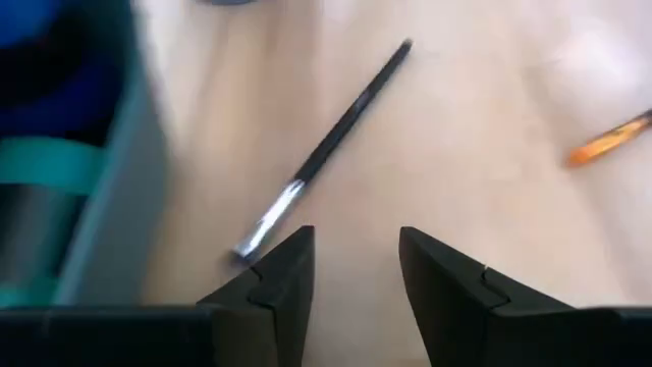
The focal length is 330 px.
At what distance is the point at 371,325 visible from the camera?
9.5 cm

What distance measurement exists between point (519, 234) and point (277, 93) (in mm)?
105

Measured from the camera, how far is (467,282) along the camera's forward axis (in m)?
0.07

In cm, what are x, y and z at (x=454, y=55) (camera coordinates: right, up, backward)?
(6.1, 6.3, -15.7)

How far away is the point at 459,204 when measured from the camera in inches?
4.63

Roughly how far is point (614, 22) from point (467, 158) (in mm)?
148

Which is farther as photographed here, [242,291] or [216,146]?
[216,146]

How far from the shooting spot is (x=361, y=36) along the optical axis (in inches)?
6.18

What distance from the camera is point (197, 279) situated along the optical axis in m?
0.10

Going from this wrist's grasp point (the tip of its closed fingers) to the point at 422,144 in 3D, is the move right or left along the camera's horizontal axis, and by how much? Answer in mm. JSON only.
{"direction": "right", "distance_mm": 27}

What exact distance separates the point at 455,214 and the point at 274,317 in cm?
7.9

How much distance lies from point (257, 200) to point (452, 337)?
70mm

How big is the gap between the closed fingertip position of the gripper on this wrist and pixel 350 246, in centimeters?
0.5

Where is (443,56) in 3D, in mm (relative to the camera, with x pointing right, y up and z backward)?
(55, 62, -156)

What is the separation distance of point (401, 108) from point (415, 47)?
0.134 ft

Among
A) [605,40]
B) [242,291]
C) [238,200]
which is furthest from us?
[605,40]

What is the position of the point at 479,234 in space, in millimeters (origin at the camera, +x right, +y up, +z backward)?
(52, -17, -112)

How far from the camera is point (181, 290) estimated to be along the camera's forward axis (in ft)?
0.31

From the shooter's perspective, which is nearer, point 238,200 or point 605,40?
point 238,200

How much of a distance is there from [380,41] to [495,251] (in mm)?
107

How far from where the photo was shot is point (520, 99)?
147mm

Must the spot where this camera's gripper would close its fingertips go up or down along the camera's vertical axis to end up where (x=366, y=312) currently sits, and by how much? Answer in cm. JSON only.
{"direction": "down", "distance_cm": 1.8}

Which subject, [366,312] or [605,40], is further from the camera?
[605,40]

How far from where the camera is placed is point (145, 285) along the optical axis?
9.5 cm

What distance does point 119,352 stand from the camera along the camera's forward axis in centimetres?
3.6

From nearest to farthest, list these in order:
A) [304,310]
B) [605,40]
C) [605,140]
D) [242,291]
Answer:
[242,291], [304,310], [605,140], [605,40]

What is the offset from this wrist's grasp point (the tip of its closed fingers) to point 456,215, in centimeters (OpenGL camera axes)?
(3.5, 0.9, -0.6)
